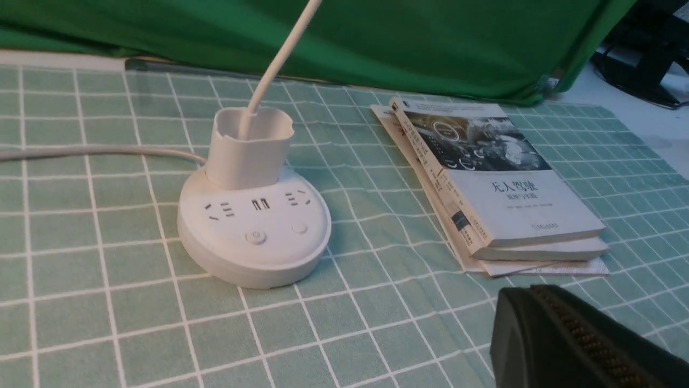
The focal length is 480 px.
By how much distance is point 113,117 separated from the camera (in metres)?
0.496

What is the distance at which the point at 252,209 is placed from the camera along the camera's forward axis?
16.79 inches

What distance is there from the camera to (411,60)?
71.0 cm

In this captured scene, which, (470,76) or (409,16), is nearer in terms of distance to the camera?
(409,16)

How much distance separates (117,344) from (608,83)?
3.628ft

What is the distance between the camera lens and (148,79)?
1.832 ft

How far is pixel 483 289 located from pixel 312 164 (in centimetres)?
22.6

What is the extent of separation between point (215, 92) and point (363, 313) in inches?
12.90

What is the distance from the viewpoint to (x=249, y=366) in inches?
14.15

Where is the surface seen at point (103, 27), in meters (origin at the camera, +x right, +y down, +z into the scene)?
(-0.271, -0.192, 0.544)

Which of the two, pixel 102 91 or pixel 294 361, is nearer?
pixel 294 361

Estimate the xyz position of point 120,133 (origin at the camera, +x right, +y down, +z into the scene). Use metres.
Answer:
(-0.223, -0.066, 0.483)

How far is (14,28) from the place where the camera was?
51.9 cm

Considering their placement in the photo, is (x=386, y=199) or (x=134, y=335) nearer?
(x=134, y=335)

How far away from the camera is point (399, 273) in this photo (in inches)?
18.61

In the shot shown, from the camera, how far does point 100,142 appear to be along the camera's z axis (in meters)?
0.467

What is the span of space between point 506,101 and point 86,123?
0.627m

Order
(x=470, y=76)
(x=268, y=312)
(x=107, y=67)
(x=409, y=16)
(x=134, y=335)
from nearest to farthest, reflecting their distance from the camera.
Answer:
(x=134, y=335) → (x=268, y=312) → (x=107, y=67) → (x=409, y=16) → (x=470, y=76)

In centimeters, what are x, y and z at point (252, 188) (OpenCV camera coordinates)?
(-8.6, -1.0, 44.4)

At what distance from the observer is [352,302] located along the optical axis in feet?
1.411

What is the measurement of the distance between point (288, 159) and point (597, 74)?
0.882 metres

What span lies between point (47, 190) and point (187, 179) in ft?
0.367

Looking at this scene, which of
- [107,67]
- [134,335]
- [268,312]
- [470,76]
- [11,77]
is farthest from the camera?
[470,76]
